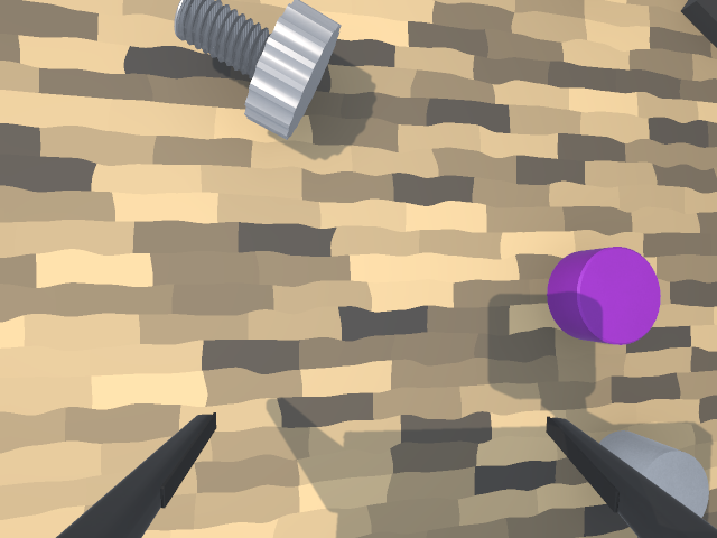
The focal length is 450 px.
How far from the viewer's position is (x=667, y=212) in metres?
0.24

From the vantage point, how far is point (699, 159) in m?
0.25

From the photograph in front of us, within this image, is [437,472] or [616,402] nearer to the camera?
[437,472]

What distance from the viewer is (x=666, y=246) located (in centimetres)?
24.0

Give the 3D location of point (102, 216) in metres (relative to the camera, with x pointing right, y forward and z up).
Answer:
(-0.104, 0.182, 0.021)

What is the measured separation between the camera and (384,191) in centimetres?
20.8

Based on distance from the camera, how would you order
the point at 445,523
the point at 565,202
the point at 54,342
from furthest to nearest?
the point at 565,202, the point at 445,523, the point at 54,342

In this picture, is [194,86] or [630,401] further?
[630,401]

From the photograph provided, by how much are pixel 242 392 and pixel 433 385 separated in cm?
8.6

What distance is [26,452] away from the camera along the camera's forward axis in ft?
0.56

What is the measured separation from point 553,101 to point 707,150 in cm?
9.8

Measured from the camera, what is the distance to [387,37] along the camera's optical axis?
0.21 meters

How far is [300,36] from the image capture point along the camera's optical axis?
0.15 meters

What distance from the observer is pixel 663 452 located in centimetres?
19.9

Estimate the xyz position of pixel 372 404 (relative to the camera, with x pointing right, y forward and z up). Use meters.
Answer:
(0.006, 0.202, -0.061)

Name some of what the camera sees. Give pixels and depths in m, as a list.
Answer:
- cylinder [604,295]: 0.203 m
- bolt [277,62]: 0.155 m

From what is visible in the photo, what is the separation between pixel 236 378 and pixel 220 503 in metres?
0.05

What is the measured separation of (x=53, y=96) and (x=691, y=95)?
0.32 m
